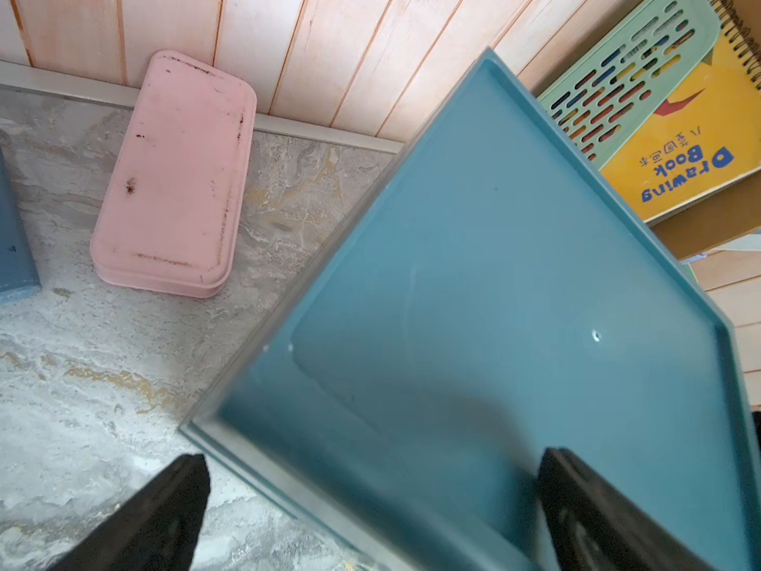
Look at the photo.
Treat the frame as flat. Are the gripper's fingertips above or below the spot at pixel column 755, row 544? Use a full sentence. The gripper's fingertips appear above the spot at pixel column 755, row 544 in the frame.
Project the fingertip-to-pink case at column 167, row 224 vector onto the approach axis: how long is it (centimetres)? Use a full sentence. Ignoring sideways offset, the pink case is ahead of the fingertips along the approach axis by 18.0 cm.
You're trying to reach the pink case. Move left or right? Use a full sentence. To bring the tool in line with the pink case, nudge it left.
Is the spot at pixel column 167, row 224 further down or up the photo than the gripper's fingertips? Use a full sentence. The spot at pixel column 167, row 224 is further up in the photo.
